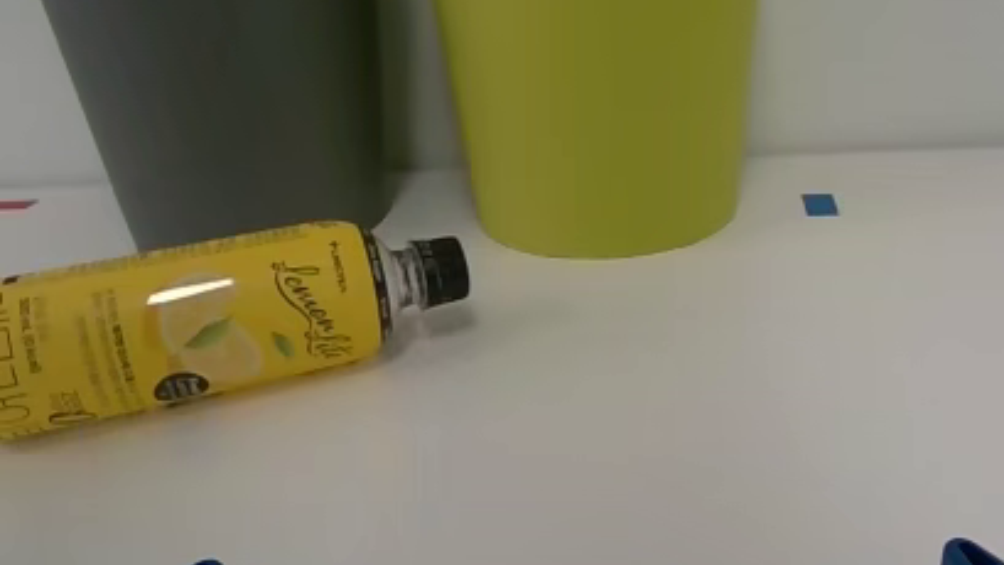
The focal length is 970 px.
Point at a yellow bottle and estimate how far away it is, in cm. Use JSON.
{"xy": [141, 332], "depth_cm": 37.5}
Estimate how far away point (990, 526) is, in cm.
30.9
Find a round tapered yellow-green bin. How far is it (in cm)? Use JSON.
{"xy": [595, 6], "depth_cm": 45.7}
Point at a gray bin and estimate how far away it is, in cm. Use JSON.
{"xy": [214, 28], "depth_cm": 48.1}
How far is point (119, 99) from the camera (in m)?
0.504
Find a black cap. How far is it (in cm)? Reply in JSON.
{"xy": [447, 273], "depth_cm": 43.3}
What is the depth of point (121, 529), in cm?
33.3
